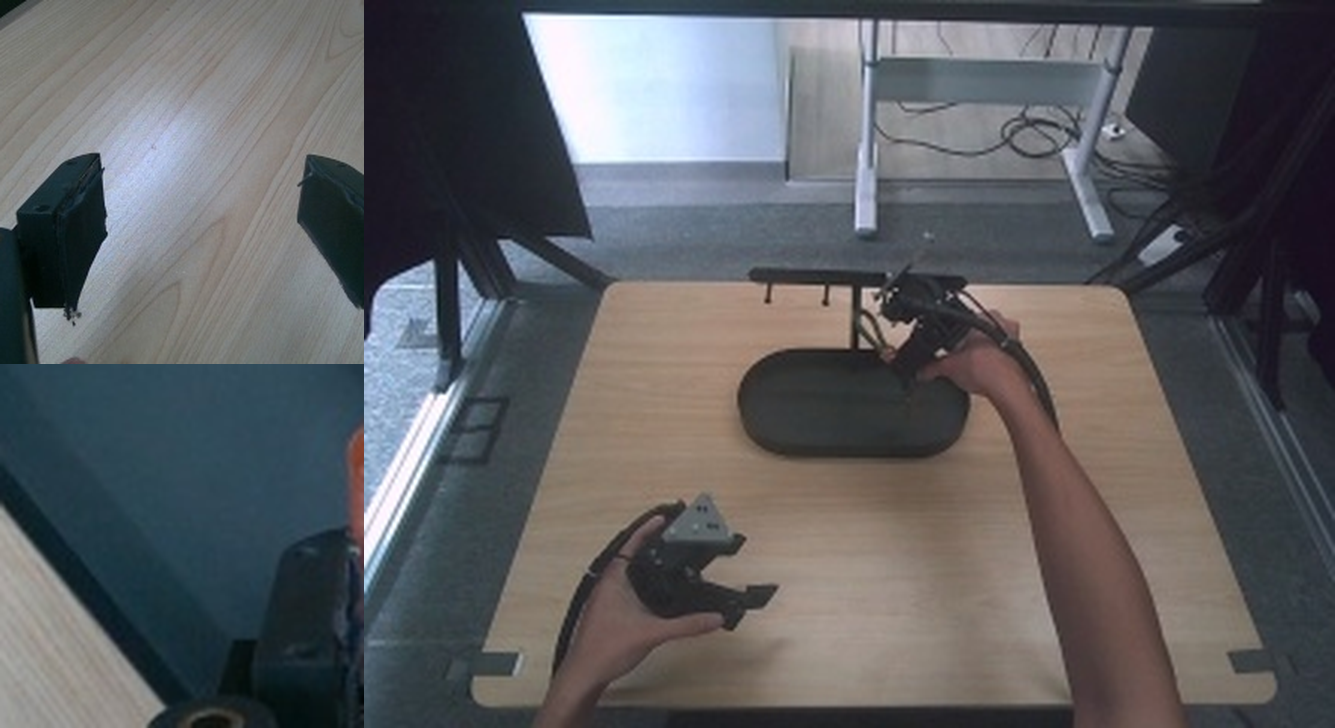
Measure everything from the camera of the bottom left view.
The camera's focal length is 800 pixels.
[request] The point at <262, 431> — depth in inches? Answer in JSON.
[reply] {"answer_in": 9.1}
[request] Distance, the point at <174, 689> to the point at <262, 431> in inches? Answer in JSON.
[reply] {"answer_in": 3.0}
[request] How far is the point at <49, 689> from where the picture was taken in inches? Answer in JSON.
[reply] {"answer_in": 9.1}
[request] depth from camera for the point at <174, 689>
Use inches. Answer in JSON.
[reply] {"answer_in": 8.9}
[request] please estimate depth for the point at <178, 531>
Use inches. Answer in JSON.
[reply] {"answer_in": 9.1}
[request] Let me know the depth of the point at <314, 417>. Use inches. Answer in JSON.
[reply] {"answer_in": 9.0}
